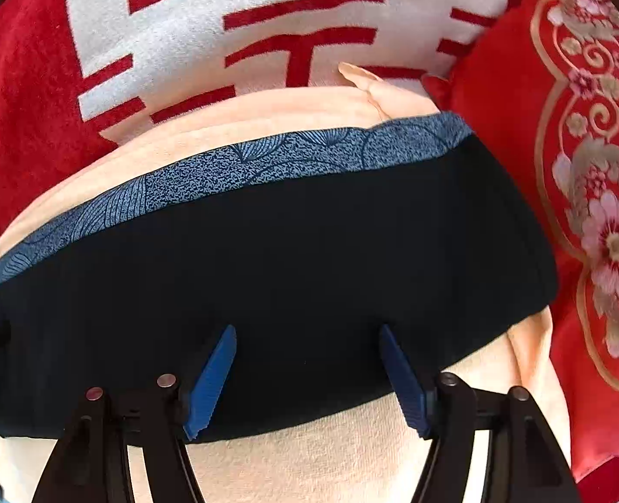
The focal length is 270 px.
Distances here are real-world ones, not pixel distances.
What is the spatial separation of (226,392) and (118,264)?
107mm

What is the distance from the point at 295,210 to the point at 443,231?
9.4cm

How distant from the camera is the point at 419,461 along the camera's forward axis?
0.116 meters

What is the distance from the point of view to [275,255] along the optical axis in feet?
0.485

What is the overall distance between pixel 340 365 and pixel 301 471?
0.074 meters

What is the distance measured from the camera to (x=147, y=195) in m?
0.158

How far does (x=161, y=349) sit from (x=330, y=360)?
94mm

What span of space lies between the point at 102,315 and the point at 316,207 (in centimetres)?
15.5

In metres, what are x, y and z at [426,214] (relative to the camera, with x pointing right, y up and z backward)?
(0.075, 0.024, -0.158)

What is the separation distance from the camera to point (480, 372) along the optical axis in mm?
132

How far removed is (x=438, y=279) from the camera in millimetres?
144

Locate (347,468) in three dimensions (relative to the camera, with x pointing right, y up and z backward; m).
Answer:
(0.023, -0.127, -0.118)

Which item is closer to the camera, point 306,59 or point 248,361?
point 248,361

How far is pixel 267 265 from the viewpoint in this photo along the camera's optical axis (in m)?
0.146

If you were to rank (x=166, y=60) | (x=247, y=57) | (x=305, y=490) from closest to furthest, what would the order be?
1. (x=305, y=490)
2. (x=166, y=60)
3. (x=247, y=57)

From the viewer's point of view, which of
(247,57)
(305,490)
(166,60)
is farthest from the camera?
(247,57)

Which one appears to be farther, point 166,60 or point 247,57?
point 247,57

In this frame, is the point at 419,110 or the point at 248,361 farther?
the point at 419,110

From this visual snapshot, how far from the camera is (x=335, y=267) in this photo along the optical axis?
0.480 ft

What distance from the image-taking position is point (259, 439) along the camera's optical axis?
124 millimetres

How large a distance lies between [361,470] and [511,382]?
115 millimetres

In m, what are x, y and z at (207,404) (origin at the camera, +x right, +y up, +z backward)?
(-0.035, -0.052, -0.076)

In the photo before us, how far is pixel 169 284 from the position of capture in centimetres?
14.0
